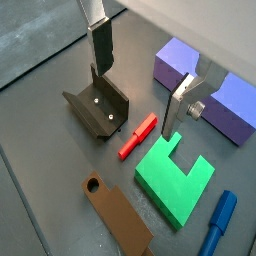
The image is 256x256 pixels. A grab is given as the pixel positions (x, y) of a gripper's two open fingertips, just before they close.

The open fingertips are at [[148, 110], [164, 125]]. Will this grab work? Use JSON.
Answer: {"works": false, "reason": "slips"}

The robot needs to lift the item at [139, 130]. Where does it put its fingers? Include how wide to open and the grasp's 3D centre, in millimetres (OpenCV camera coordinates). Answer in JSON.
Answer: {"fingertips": [[131, 130], [145, 147]], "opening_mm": 41, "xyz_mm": [27, 17, 325]}

